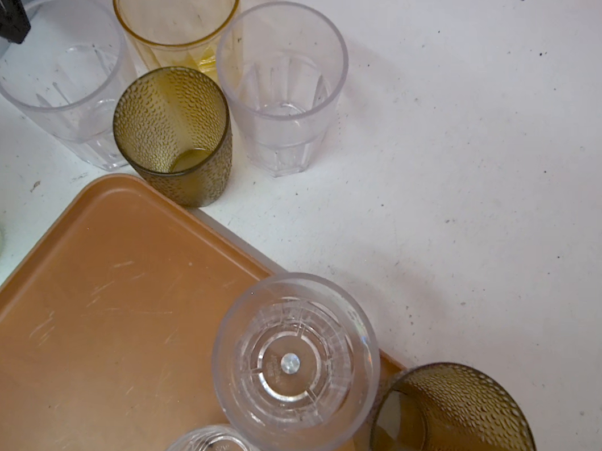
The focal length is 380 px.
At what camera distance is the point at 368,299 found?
0.291 meters

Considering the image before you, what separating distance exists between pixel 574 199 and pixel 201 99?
30.7 centimetres

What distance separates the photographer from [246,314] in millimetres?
199

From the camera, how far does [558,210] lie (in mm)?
324

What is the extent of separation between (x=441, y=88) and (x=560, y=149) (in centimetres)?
11.2

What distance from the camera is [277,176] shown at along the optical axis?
1.035 feet

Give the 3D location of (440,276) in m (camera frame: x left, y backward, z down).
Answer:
(-0.107, -0.300, 0.039)

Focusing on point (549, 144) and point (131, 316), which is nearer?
point (131, 316)

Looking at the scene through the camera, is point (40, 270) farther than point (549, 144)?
No

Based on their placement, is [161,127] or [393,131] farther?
[393,131]

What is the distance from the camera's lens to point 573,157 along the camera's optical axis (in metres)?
0.342

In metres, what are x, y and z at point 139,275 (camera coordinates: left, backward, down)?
(0.124, -0.282, 0.036)

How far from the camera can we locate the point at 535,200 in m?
0.326

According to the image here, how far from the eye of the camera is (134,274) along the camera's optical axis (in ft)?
0.927

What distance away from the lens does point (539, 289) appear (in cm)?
30.1

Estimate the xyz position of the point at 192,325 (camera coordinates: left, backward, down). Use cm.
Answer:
(8.1, -27.3, 7.0)

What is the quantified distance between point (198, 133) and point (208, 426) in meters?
0.205

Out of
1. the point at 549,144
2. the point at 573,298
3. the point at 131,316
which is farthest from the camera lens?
the point at 549,144

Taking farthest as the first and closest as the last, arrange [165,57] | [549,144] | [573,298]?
[549,144]
[573,298]
[165,57]

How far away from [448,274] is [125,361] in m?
0.249

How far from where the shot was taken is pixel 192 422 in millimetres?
251

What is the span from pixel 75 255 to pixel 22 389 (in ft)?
0.312

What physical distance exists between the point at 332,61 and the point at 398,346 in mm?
194
